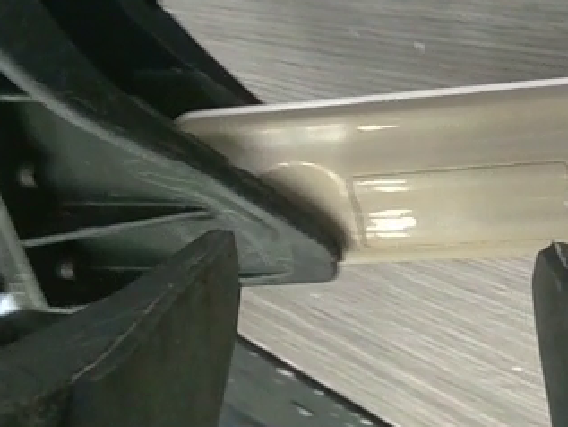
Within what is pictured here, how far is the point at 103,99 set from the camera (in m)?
0.19

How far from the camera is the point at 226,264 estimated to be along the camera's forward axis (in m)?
0.15

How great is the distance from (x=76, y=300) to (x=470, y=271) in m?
0.14

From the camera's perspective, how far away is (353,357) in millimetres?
362

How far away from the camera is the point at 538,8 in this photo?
0.771 ft

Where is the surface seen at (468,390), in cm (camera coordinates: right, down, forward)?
(7.5, 7.1, 30.9)

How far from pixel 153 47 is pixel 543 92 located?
0.350ft

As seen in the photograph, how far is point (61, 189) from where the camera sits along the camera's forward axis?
21.2 cm

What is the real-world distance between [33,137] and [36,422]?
0.462 ft

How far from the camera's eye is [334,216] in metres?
0.20

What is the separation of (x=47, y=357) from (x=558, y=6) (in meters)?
0.19

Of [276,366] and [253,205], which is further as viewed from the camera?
[276,366]

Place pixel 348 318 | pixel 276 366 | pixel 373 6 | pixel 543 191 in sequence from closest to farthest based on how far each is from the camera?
1. pixel 543 191
2. pixel 373 6
3. pixel 348 318
4. pixel 276 366

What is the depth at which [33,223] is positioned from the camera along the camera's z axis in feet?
0.68

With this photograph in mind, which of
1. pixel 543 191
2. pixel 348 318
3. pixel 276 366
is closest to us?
pixel 543 191

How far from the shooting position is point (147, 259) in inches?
8.64

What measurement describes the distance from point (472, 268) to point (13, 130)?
0.554ft

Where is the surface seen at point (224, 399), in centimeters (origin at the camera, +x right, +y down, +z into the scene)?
(-3.2, 10.7, 46.9)

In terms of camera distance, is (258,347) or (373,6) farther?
(258,347)

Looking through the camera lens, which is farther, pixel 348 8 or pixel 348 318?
pixel 348 318

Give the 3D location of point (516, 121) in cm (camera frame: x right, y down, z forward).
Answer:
(5.6, -2.2, 18.0)

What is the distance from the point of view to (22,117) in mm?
200

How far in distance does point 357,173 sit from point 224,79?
0.171 feet
